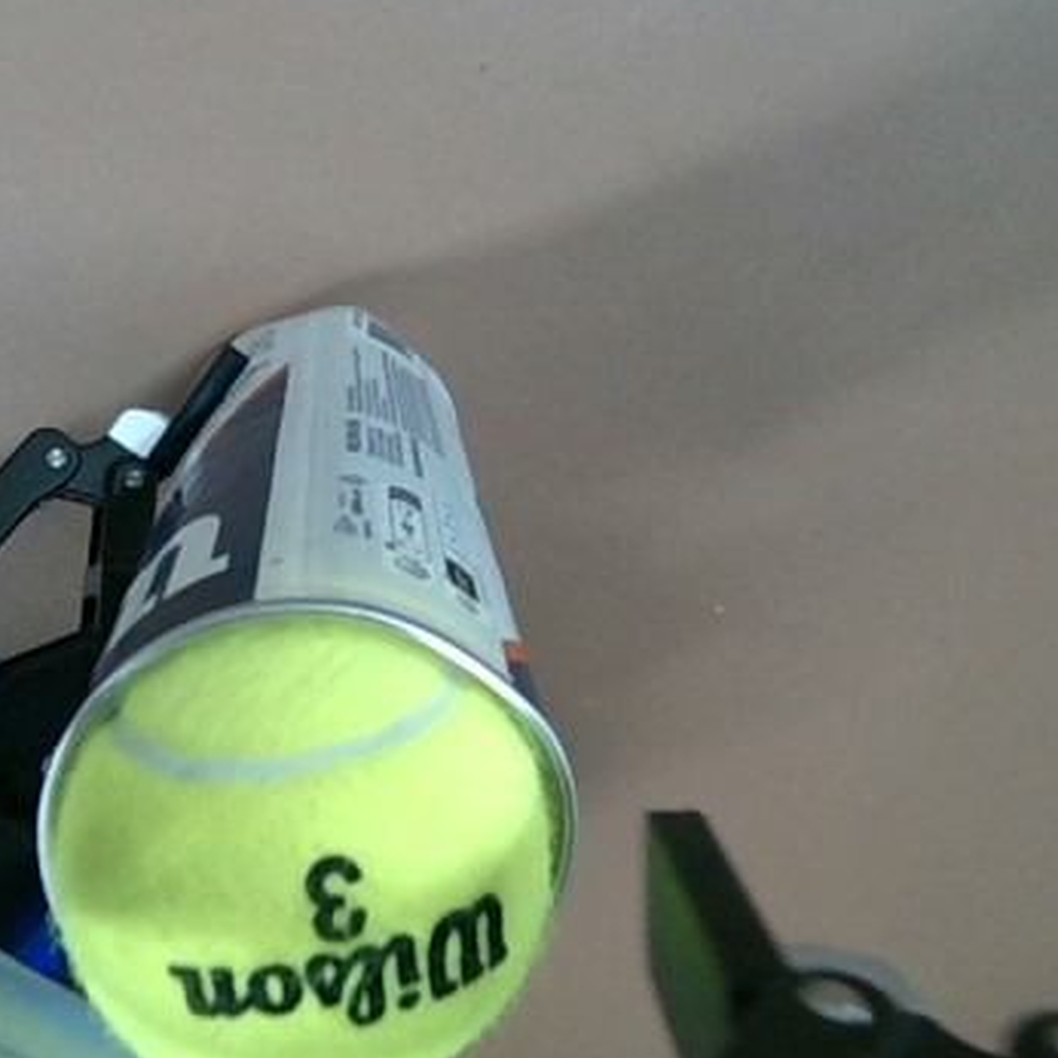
Let's figure out how wide the tennis ball is. Use inches. It's about 2.5 inches across.
Tell me: the tennis ball or the can, which is nearer the camera? It looks like the tennis ball is nearer.
What's the as-the-crow-flies distance from the can near [325, 493] to the tennis ball near [304, 824] in inches? My estimate is 2.5 inches.
